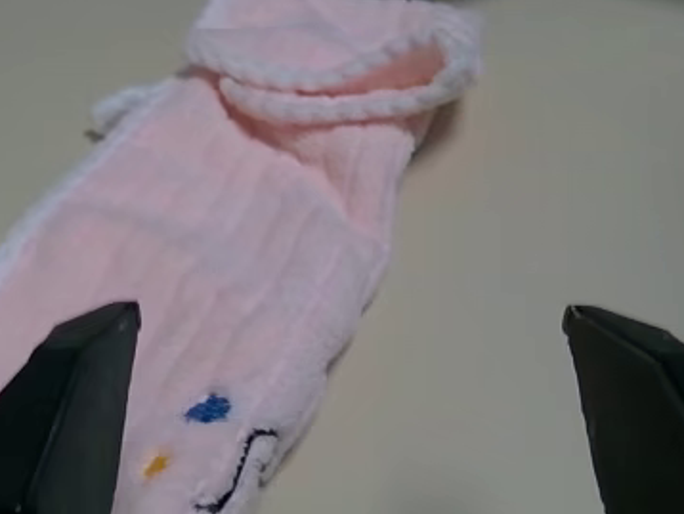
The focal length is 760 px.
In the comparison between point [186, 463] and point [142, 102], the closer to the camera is point [186, 463].
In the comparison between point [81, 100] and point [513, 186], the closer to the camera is point [513, 186].
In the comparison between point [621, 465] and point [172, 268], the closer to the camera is point [621, 465].
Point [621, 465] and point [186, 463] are ten centimetres apart.
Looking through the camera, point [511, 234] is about twenty-six centimetres away.
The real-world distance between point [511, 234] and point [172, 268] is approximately twelve centimetres.
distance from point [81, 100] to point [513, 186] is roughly nineteen centimetres
